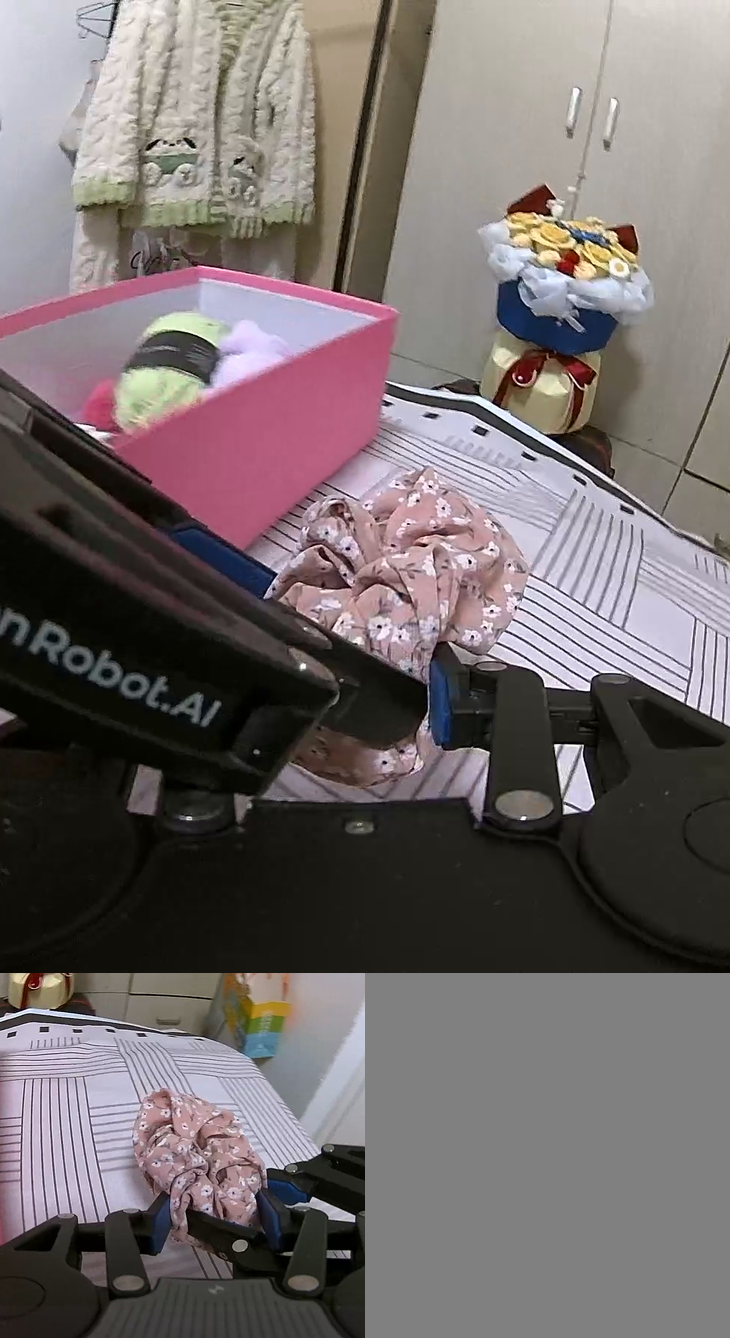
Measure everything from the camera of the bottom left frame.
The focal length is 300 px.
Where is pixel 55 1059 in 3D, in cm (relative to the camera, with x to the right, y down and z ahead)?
(-16.4, -11.7, 34.2)

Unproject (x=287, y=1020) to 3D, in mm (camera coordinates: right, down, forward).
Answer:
(280, -364, 712)

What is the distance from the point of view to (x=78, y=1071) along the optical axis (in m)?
0.334

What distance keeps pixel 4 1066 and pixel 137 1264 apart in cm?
34.5

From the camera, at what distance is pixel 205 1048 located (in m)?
0.460

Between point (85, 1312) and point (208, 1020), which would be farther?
point (208, 1020)

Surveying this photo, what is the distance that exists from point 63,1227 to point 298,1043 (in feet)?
2.465

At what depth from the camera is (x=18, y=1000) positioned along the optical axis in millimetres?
625

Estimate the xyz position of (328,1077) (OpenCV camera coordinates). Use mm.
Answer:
(346, -181, 629)

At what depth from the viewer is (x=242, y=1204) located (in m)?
0.140

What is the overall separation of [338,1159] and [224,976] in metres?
1.073

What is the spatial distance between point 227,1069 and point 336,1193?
32.4 cm

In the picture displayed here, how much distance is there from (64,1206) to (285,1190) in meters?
0.167

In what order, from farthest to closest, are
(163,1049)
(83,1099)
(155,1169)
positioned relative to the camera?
(163,1049) → (83,1099) → (155,1169)

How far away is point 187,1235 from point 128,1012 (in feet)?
3.394

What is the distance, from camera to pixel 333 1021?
0.568 meters

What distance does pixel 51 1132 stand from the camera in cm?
26.8

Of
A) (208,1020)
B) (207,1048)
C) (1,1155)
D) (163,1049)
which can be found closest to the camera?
(1,1155)

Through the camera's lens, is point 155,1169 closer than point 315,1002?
Yes

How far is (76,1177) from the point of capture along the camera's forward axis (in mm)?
245

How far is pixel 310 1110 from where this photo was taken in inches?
27.68

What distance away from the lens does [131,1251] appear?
3.01 inches

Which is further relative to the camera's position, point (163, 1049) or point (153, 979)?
point (153, 979)
